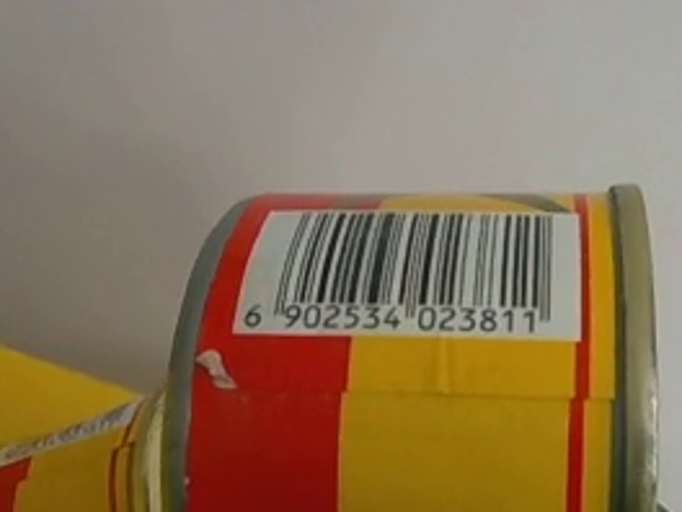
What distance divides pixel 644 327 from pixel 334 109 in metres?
0.264

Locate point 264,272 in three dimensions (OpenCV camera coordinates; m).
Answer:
(-0.008, 0.002, 0.111)

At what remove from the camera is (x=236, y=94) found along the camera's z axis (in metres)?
0.360

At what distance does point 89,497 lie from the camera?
0.170 meters

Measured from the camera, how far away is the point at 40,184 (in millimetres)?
384

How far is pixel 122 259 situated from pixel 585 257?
0.305 m

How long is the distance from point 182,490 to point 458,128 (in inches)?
10.38

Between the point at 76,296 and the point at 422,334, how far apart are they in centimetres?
31.8

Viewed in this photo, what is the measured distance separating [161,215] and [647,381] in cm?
30.1

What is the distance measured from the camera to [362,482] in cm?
9.8

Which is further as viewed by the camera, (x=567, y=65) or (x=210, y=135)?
(x=210, y=135)

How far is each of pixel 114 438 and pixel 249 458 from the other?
0.082 m

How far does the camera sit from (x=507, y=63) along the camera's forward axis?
13.34 inches

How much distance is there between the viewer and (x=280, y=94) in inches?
14.07

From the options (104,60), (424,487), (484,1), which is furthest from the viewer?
(104,60)

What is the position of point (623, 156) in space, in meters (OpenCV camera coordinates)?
(0.098, -0.034, 0.346)

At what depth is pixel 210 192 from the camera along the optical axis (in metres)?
0.376

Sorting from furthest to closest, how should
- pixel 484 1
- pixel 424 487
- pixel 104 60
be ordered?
pixel 104 60 → pixel 484 1 → pixel 424 487

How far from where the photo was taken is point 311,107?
35.8cm

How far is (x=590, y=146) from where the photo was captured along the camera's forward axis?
1.133 feet

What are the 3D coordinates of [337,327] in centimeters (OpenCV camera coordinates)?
(0.0, 0.7, 10.4)

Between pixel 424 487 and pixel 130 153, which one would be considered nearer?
pixel 424 487
